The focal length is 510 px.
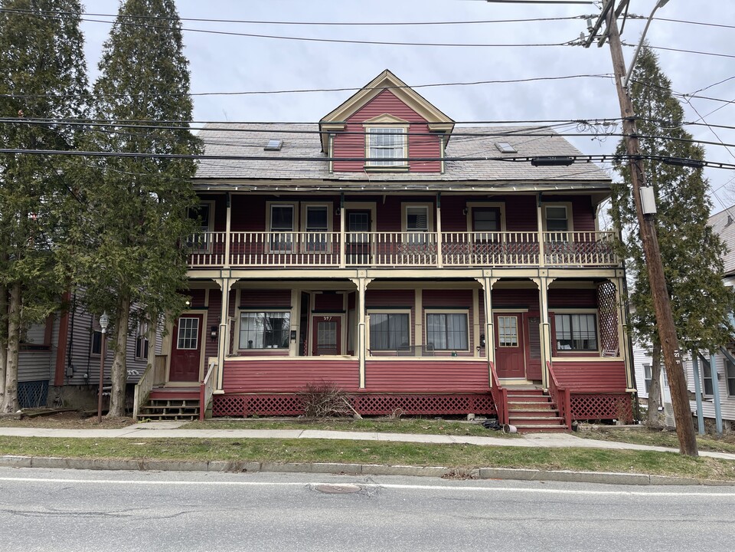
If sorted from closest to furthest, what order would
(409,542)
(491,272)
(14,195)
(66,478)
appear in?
(409,542)
(66,478)
(14,195)
(491,272)

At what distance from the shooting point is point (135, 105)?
46.3 ft

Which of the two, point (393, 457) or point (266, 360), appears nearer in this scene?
point (393, 457)

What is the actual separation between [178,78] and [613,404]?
15.9 m

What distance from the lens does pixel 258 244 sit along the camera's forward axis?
17641mm

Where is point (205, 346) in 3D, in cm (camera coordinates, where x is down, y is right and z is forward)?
(236, -547, 1736)

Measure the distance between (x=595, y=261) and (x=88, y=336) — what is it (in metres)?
17.9

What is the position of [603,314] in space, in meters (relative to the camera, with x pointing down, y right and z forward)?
(1.30, 7.93, 17.27)

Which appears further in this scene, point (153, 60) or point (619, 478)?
point (153, 60)

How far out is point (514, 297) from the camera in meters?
17.7

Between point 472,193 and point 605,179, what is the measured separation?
14.5 feet

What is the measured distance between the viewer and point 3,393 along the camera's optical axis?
13594 millimetres

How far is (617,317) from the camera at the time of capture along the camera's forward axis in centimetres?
1580

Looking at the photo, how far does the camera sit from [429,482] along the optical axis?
7.84 metres

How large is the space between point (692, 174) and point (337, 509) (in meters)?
13.0

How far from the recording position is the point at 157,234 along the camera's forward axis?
1356 centimetres

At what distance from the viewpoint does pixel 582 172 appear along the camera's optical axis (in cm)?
1723

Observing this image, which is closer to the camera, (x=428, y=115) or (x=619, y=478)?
(x=619, y=478)

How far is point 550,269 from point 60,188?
564 inches

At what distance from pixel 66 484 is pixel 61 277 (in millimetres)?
6880

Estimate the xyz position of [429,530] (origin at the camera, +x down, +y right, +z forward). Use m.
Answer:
(2.70, 0.66, 5.46)

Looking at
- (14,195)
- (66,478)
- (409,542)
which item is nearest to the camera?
(409,542)

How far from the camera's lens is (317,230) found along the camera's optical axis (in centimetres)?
1800
